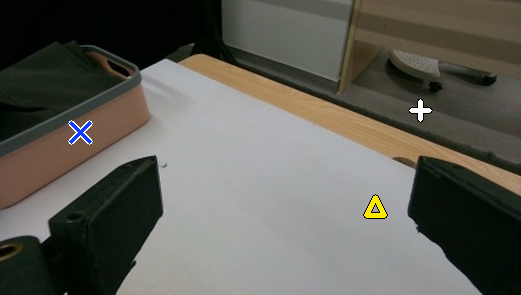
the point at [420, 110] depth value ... 1.425m
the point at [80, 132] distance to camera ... 0.365m
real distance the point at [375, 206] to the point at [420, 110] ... 1.342m
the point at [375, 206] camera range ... 0.325m
